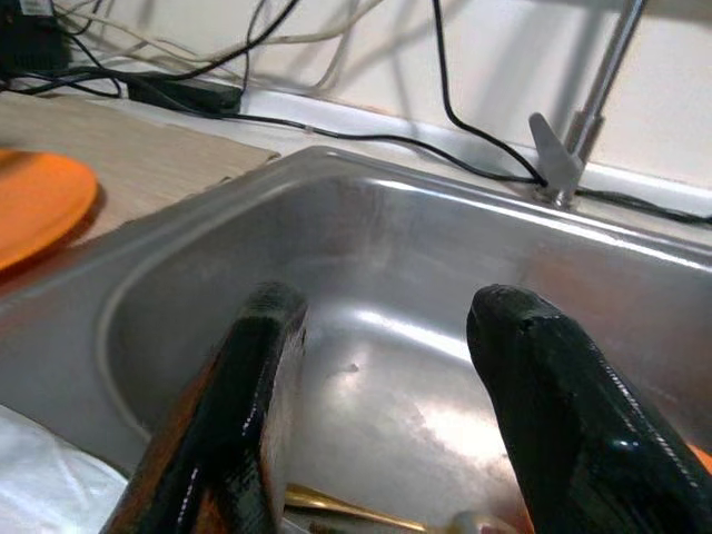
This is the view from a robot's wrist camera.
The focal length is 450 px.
point <197, 261> depth beyond point <239, 326> (centimetres): 23.5
depth at point <156, 214> (centimetres): 31.2
far object the thin gold-coloured utensil seen at <357, 514> vs point <622, 254>: point <622, 254>
point <434, 215> depth (centimetres): 45.9
the thin gold-coloured utensil seen at <357, 514> distance from point <434, 215> (centimetres): 28.3
